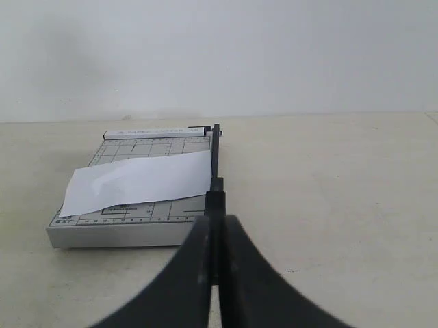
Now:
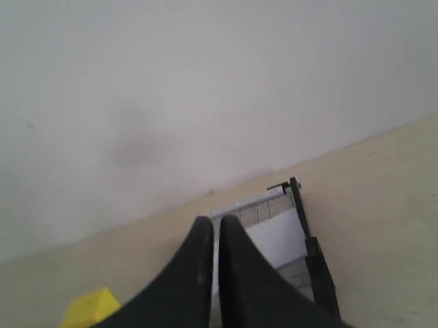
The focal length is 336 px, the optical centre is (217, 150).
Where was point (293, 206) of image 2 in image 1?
[209, 149]
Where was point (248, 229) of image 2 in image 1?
[156, 157]
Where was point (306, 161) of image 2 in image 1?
[235, 116]
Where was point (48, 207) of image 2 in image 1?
out of view
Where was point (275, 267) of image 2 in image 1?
[173, 197]
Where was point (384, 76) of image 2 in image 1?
[334, 57]
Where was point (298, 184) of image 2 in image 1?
[220, 132]
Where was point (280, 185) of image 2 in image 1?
[203, 127]
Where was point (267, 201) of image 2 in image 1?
[184, 138]
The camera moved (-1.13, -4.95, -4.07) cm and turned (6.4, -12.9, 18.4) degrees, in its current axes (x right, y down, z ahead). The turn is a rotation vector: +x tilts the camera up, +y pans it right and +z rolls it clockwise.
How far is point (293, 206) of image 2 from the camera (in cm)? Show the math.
Same point in image 1: (209, 149)
Lens distortion: small
Without the rotation = (209, 149) rotated by (-6.4, 12.9, -18.4) degrees = (291, 177)
Shift in y = 177 - 206 = -29 px
Pixels from centre = 177 - 150 = 27 px
Depth = (focal length * move down - pixels from centre * move ahead) / shift = (336 * (-4.95) - 27 * (-4.07)) / (-29) = (-1663.2 - (-109.89)) / (-29) = -1553.31 / (-29) = 53.6 cm
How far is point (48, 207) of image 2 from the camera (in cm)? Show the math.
Same point in image 1: out of view, so can't triangulate
Estimated depth ~ 83.9 cm
